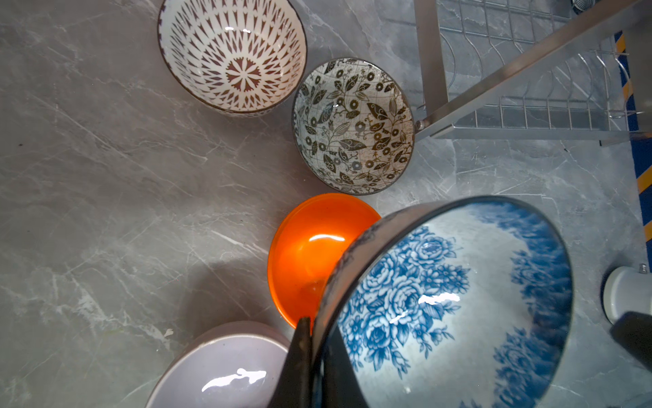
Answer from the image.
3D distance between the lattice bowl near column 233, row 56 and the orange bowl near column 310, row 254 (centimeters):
19.6
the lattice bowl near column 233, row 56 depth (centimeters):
22.3
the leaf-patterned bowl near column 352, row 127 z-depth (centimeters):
25.1
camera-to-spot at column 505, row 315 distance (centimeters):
11.6
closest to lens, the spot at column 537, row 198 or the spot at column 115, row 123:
spot at column 115, row 123
